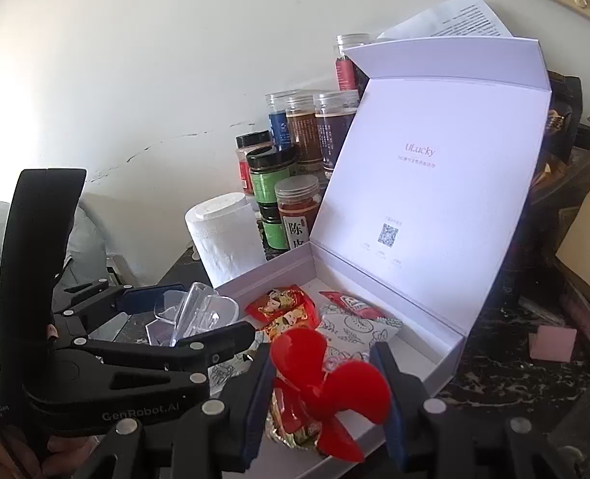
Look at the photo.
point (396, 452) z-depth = 6.1 cm
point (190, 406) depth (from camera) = 10.0 cm
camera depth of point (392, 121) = 29.4 cm
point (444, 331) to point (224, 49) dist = 56.6 cm
